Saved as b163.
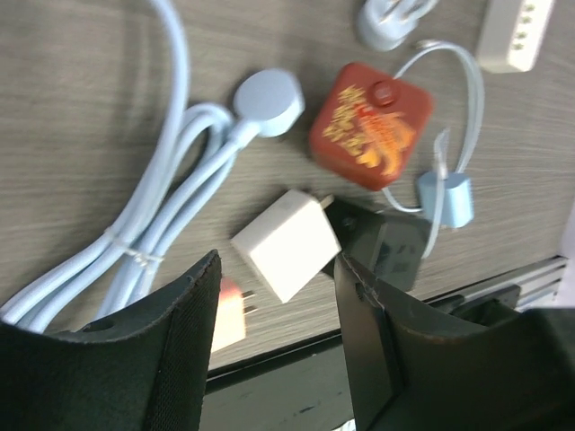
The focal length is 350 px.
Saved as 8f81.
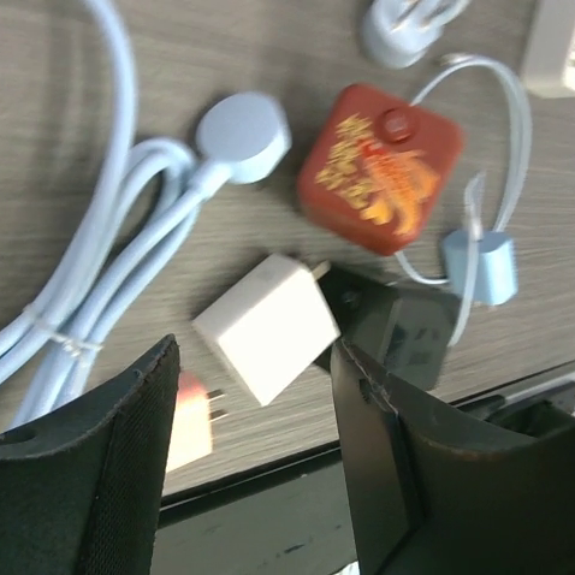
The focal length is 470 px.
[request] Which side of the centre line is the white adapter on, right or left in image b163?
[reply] Right
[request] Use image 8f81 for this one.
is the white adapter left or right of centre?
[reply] Right
